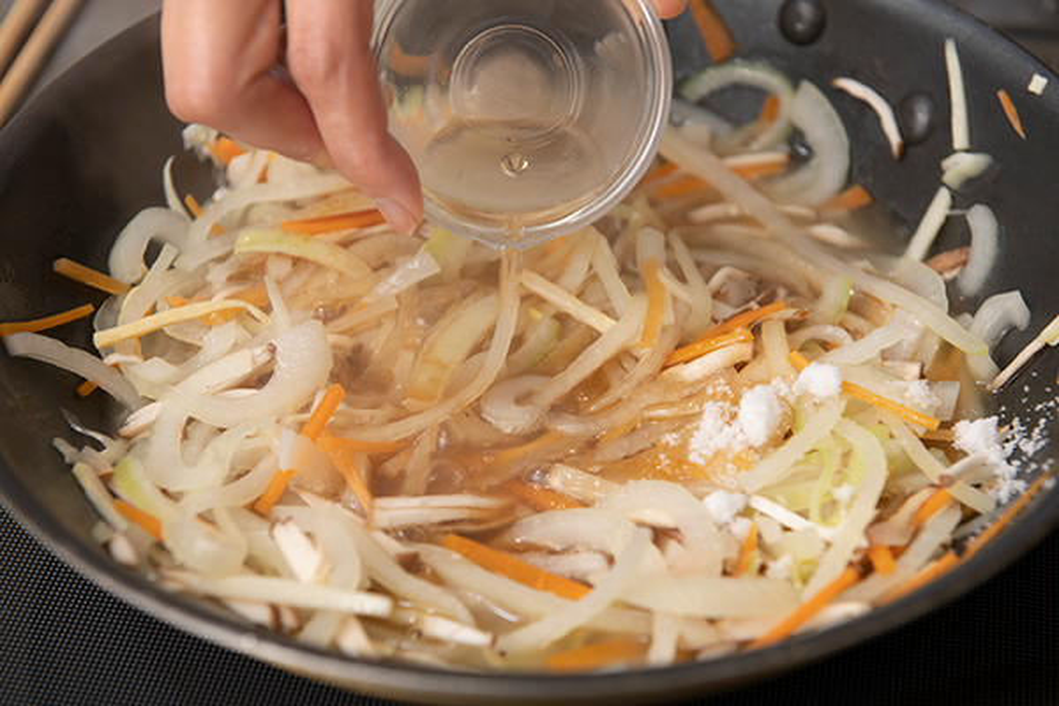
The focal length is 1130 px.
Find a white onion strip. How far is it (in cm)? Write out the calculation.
Location: (292, 593)
Opposite edges: (177, 579), (392, 606)
Span in the image = √((392 - 177)² + (606 - 579)²) = 217 px
True span ≈ 4.6 cm
Depth = focal length · true span / span in the image = 1130 · 4.6 / 217 = 24.0 cm
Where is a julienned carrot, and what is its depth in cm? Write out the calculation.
Location: (874, 398)
Opposite edges: (788, 357), (939, 426)
Span in the image = √((939 - 788)² + (426 - 357)²) = 166 px
True span ≈ 4.2 cm
Depth = focal length · true span / span in the image = 1130 · 4.2 / 166 = 28.6 cm
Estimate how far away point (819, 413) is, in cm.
27.3
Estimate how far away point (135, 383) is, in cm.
28.3
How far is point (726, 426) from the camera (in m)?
0.276
